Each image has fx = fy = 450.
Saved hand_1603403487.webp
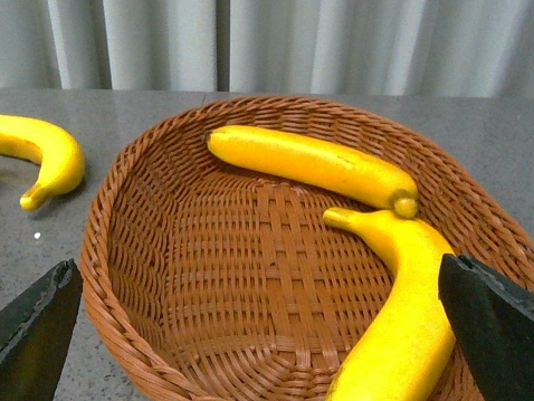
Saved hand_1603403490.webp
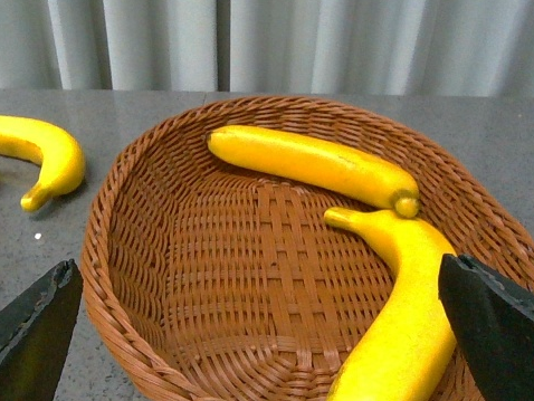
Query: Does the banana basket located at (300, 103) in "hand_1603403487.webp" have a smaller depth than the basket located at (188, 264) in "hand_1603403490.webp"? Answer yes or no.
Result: No.
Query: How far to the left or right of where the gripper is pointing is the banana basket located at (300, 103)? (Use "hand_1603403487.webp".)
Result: Right by 7.7 centimetres.
